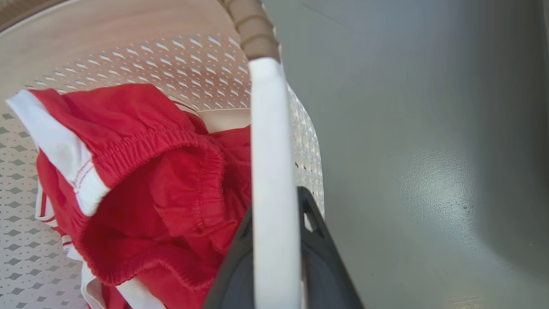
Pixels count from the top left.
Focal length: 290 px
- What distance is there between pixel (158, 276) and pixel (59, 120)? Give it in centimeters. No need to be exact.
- About 10cm.
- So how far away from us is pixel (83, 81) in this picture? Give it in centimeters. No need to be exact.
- About 20cm.
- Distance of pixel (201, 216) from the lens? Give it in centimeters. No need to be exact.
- About 15cm.
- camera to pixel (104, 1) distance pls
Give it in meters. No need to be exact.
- About 0.14m.
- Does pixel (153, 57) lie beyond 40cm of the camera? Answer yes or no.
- No.
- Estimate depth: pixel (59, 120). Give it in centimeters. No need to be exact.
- About 14cm.
